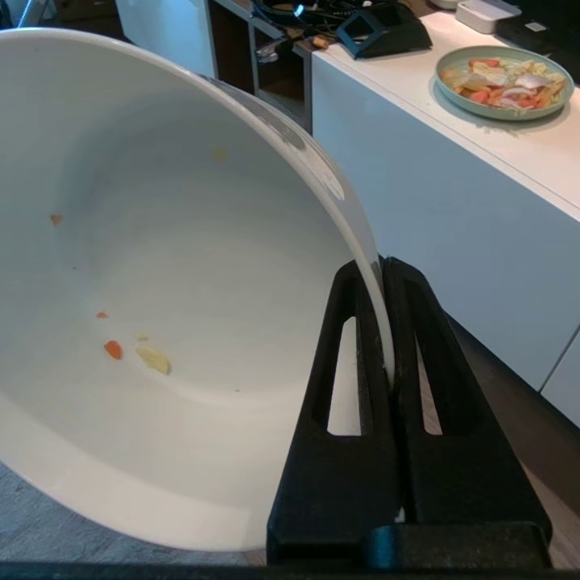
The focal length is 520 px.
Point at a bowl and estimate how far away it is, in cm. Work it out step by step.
Position in the image: (455, 59)
Endpoints: (436, 83), (573, 83)
Span in pixels = 573 - 436 = 137 px
Actual span ≈ 19.6 cm
Distance from the camera = focal length · actual span / span in pixels = 520 · 19.6 / 137 = 74.4 cm
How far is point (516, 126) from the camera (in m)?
0.692
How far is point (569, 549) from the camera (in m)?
0.729
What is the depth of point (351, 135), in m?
0.848
